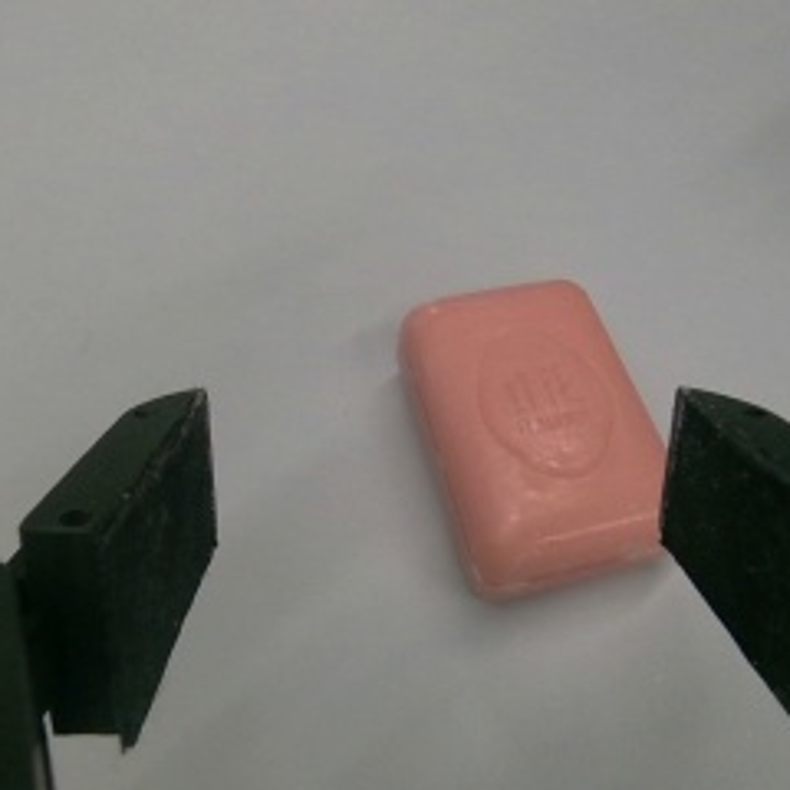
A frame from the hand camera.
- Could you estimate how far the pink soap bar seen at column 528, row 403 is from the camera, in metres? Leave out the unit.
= 0.172
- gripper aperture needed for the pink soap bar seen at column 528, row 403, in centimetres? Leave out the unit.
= 5.1
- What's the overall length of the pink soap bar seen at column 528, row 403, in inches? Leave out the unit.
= 3.0
